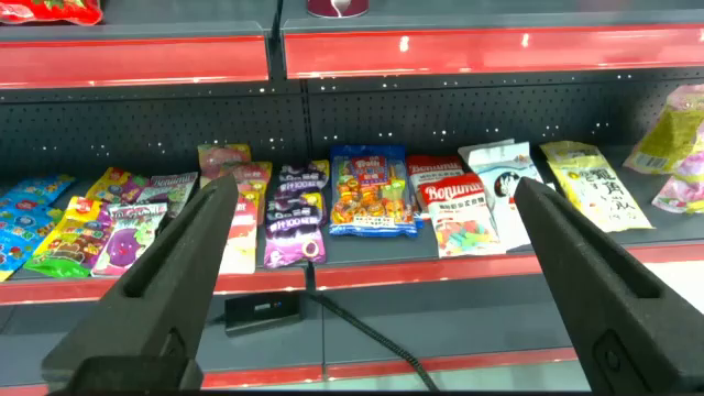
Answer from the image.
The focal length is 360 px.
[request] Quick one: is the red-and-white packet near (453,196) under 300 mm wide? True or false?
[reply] True.
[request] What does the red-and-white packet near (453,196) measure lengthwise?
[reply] close to 16 cm
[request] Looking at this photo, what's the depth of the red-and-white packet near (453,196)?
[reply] It's about 68 cm away.
